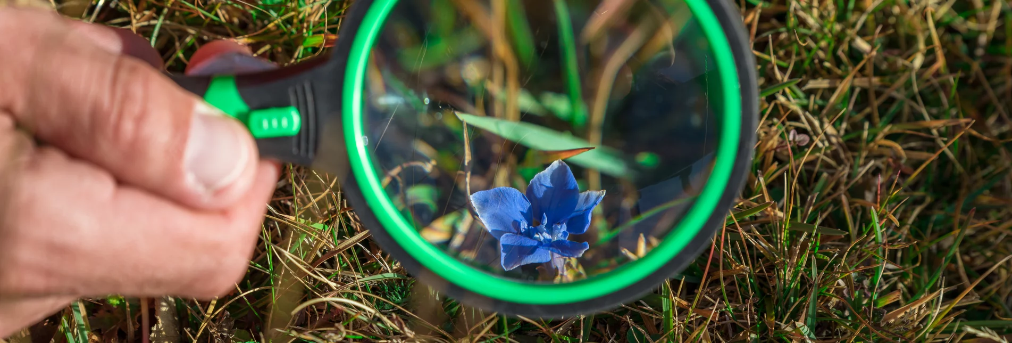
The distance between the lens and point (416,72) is 4.3 inches.
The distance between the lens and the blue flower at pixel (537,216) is 4.5 inches.
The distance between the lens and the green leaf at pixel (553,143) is 4.4 inches.
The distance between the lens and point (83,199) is 3.4 inches.
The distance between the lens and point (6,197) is 3.5 inches.
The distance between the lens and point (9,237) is 3.5 inches.
